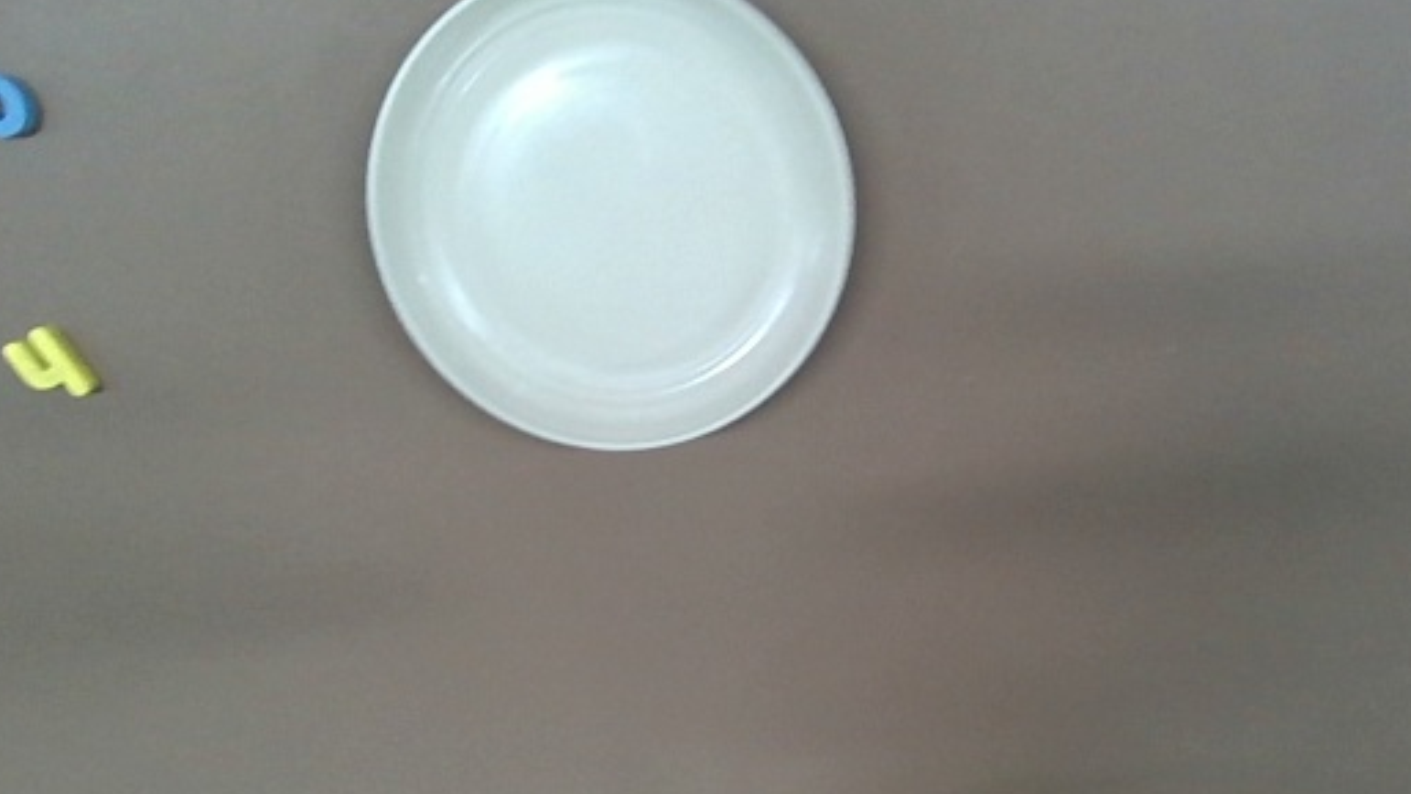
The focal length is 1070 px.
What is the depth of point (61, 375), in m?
0.48
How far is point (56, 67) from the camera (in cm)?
43.4
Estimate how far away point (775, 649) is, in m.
0.54
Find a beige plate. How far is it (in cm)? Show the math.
Location: (610, 204)
Edge pixels: (366, 203), (855, 203)
Apparent size = 855 - 366 = 489 px
Physical size: about 20.1 cm
Distance from the camera = focal length * physical size / apparent size = 1070 * 20.1 / 489 = 44.0 cm
